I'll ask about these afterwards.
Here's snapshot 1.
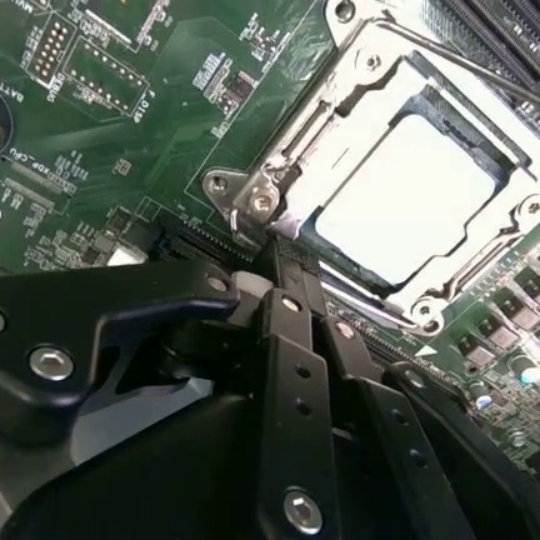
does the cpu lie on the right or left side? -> right
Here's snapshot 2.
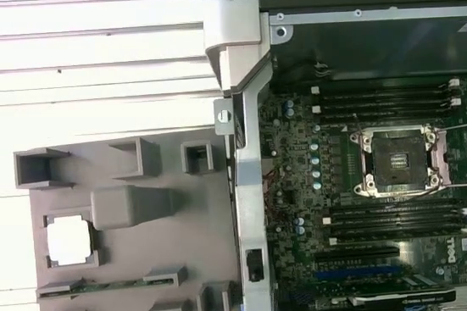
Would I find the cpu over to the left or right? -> left
